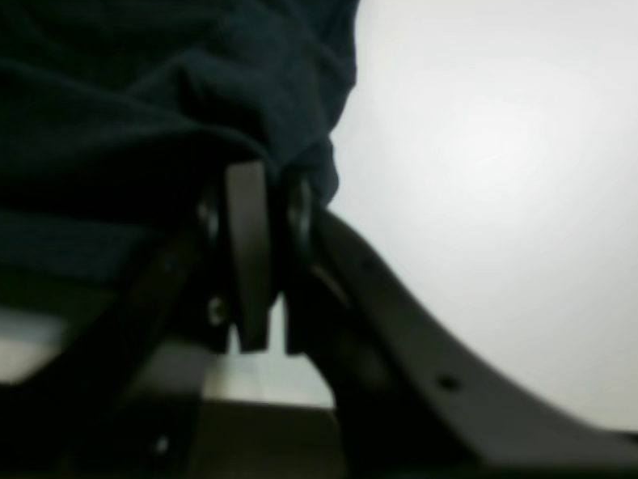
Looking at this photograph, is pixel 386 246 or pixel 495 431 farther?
pixel 386 246

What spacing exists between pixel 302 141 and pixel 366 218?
34 mm

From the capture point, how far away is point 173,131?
0.124m

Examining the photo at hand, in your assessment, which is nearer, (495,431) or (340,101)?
(495,431)

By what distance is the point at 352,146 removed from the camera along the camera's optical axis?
149 mm

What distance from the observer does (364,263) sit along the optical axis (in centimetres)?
8.2

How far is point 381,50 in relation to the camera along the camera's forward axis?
15.3 cm

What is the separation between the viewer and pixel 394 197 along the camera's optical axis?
5.86 inches

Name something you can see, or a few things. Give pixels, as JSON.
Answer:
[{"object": "t-shirt", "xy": [74, 78]}]

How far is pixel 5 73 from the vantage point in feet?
0.410

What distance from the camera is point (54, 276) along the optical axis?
0.401 feet

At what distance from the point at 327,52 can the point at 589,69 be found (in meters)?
0.095

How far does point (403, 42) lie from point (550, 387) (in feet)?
0.404

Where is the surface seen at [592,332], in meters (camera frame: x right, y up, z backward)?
(0.088, -0.030, -0.155)

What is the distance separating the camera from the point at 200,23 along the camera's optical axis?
13.6cm

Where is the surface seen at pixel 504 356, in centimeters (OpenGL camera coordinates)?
(5.8, -3.7, -14.9)

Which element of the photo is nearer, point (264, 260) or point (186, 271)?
point (186, 271)

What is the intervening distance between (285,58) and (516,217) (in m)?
0.091
